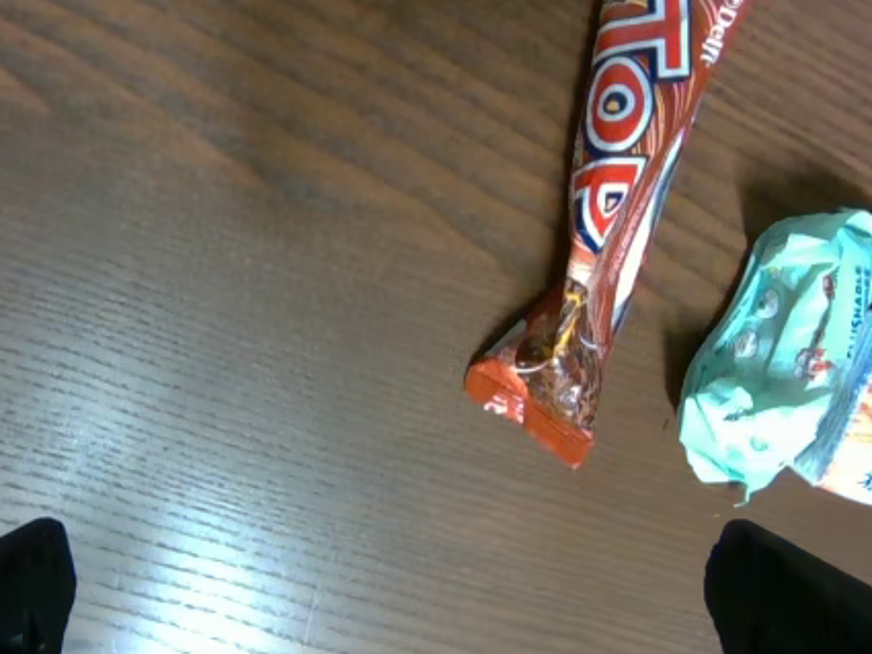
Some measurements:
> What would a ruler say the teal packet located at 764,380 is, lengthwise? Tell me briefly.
The estimate for the length of the teal packet located at 764,380 is 0.114m.
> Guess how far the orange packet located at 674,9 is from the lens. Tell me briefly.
From the lens, the orange packet located at 674,9 is about 0.215m away.
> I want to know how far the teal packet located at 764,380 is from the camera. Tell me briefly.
Relative to the camera, the teal packet located at 764,380 sits at a depth of 0.241m.
